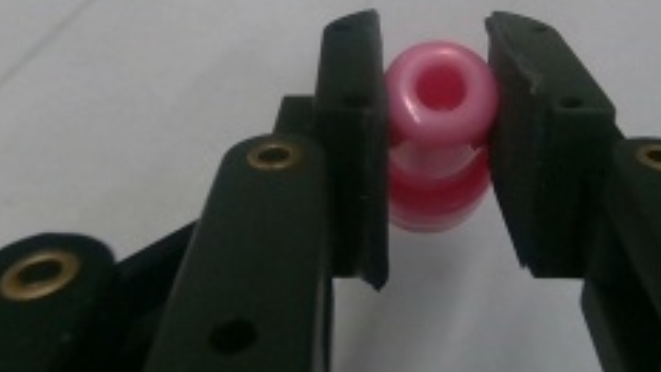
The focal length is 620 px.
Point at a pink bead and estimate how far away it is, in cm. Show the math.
Location: (441, 92)
Edge pixels: (441, 44), (441, 228)
Size in the image = 228 - 44 = 184 px
True size ≈ 3.5 cm
Distance = focal length * true size / size in the image = 620 * 3.5 / 184 = 11.8 cm
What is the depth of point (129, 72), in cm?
14.8
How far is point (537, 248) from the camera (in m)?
0.090
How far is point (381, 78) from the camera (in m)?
0.092
